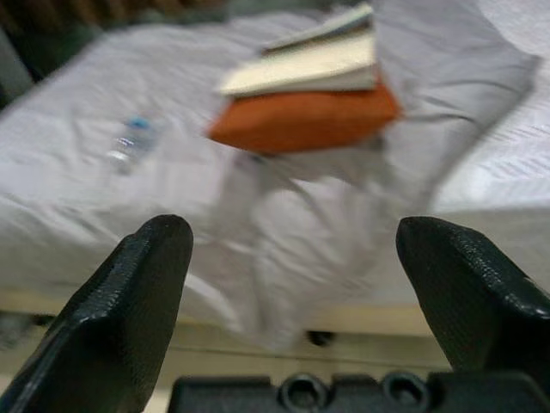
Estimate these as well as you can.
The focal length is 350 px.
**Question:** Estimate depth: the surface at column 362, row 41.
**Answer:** 49.2 centimeters

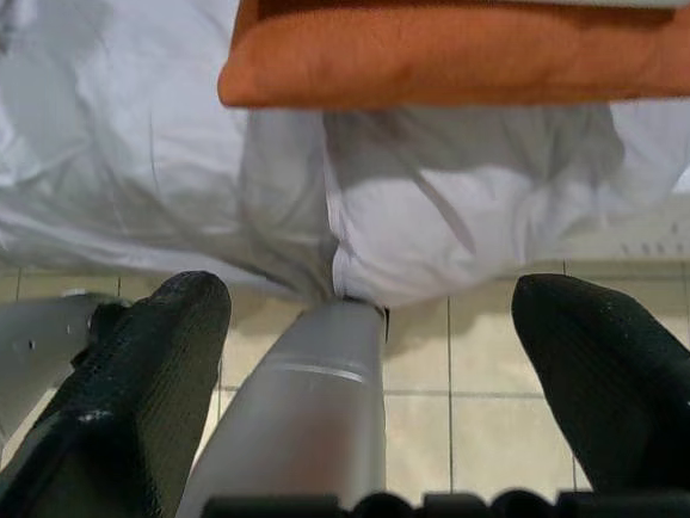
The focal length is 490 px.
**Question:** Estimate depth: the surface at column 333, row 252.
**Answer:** 39.7 centimeters

